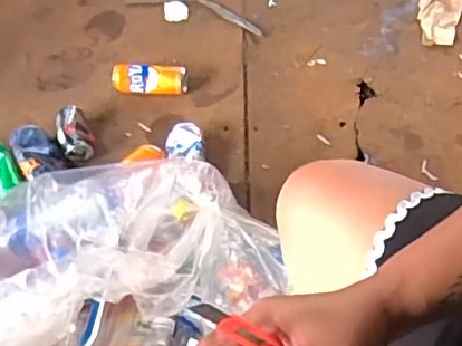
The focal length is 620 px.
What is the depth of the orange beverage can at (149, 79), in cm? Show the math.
Edges: (111, 77), (187, 82)
Real size ≈ 16.0 cm
Size in pixels = √((187 − 111)² + (82 − 77)²) = 76 px
Distance from the camera = focal length × real size ÷ size in pixels = 620 × 16.0 ÷ 76 = 130.5 cm
